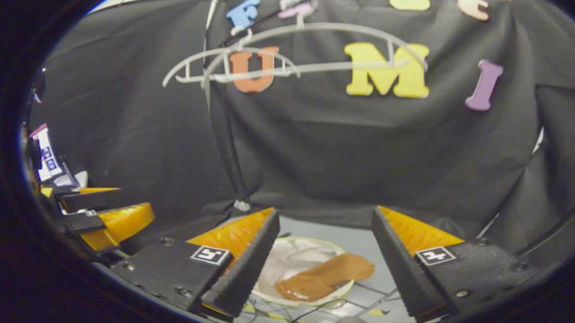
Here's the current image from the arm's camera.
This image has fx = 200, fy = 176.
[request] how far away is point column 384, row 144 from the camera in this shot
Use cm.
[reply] About 78.9 cm.
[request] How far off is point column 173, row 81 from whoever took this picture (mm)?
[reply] Maybe 801 mm.
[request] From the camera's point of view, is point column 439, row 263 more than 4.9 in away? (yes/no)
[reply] no
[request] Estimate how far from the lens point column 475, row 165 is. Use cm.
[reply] It's 55.2 cm away.
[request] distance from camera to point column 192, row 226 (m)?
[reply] It's roughly 1.270 m from the lens.
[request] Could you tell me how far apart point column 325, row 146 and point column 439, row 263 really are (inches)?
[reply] ~35.5 in
